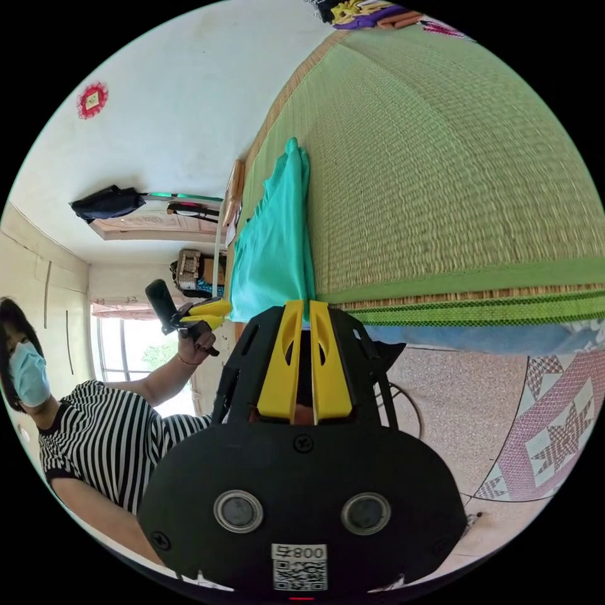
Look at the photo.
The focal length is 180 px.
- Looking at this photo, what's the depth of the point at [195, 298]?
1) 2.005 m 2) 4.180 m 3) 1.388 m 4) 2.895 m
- 4) 2.895 m
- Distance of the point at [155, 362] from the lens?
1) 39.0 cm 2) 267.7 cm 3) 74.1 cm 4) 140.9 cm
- 2) 267.7 cm
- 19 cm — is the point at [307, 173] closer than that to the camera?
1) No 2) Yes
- 1) No
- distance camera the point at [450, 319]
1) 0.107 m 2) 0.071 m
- 1) 0.107 m
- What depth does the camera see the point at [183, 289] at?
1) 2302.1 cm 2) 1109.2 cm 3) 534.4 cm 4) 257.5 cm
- 4) 257.5 cm
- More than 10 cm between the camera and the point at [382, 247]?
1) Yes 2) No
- 1) Yes
